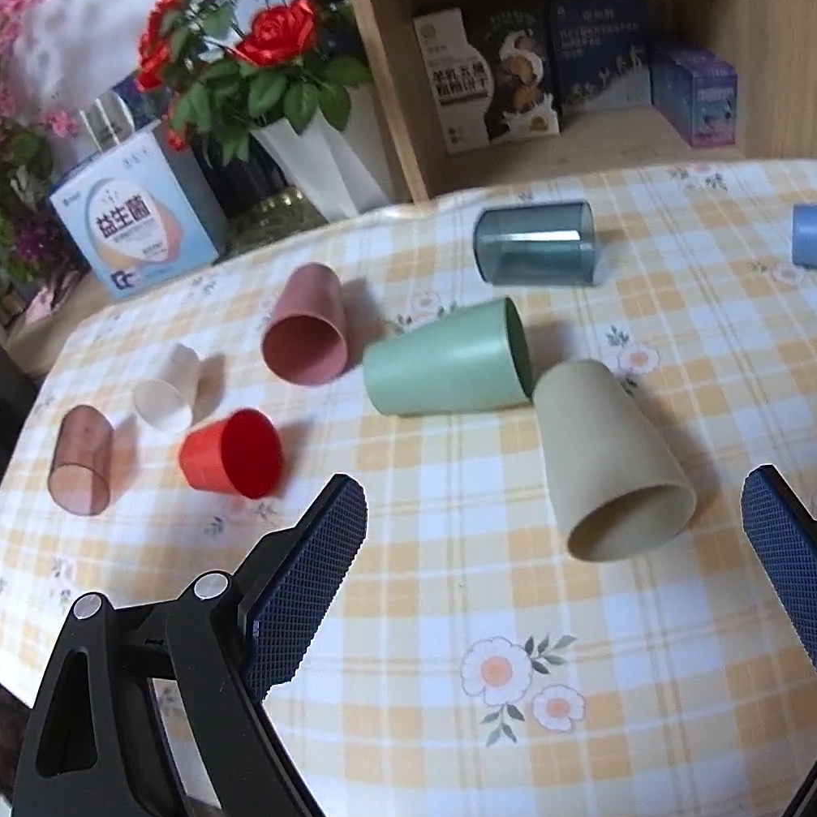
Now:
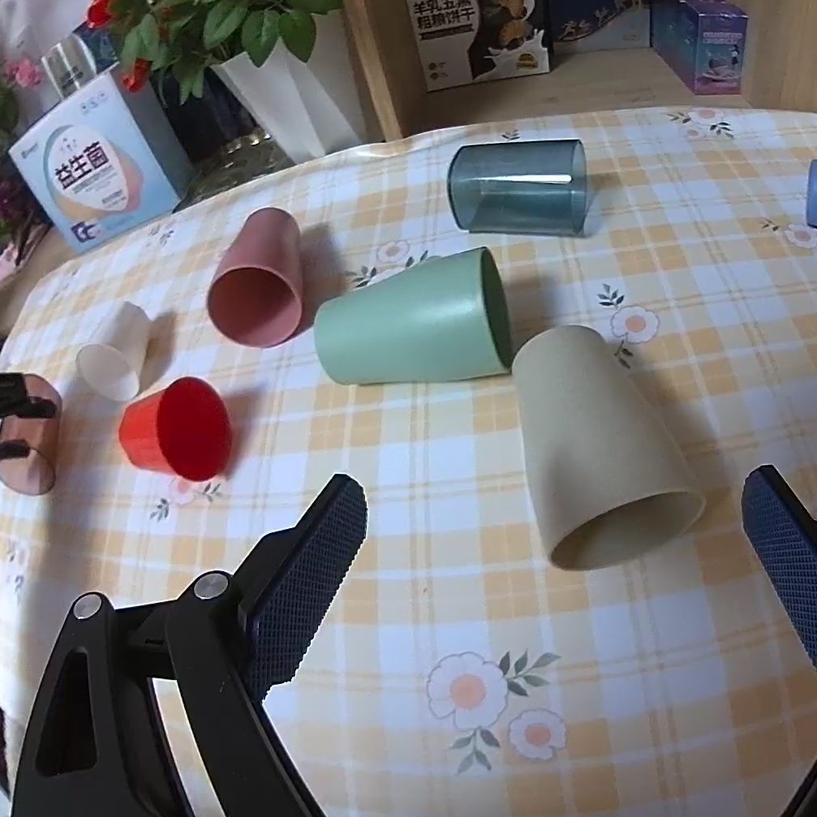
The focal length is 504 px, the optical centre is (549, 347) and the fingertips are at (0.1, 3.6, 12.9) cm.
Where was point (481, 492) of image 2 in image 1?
[509, 502]
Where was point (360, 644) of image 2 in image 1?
[401, 634]
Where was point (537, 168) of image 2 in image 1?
[550, 226]
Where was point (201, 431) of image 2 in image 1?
[258, 457]
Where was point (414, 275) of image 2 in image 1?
[446, 322]
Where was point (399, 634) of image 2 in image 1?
[437, 623]
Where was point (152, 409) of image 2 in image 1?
[211, 437]
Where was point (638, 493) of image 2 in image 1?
[635, 486]
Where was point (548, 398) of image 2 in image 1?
[561, 418]
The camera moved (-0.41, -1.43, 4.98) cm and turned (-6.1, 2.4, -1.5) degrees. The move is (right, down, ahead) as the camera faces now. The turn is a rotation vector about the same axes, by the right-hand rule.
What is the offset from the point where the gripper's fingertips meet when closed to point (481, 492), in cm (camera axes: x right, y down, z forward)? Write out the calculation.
In image 1: (509, 502)
Lens distortion: small
Corrected for the turn = (509, 502) rotated by (6.1, -2.4, 1.5) degrees = (486, 444)
Shift in y = 444 - 492 = -48 px
Pixels from centre = 444 - 347 = 97 px
Depth = (focal length * move down - pixels from centre * move ahead) / shift = (504 * (-1.43) - 97 * 4.98) / (-48) = (-720.72 - 483.06) / (-48) = -1203.78 / (-48) = 25.1 cm
Right of the camera: about -3.5 cm
Down from the camera: about 7.5 cm
Offset = (right, down, depth) - fingertips = (-3.5, 7.5, 25.1) - (0.1, 3.6, 12.9) = (-3.6, 3.9, 12.2) cm
Would the fingertips close on that exact spot? no
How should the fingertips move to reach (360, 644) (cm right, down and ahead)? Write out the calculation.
In image 1: (401, 634)
Lens distortion: too large to triangulate
Depth: about 20.8 cm
Right of the camera: about -9.5 cm
Down from the camera: about 14.9 cm
Offset = (right, down, depth) - fingertips = (-9.5, 14.9, 20.8) - (0.1, 3.6, 12.9) = (-9.6, 11.3, 7.9) cm
Would the fingertips close on that exact spot? no
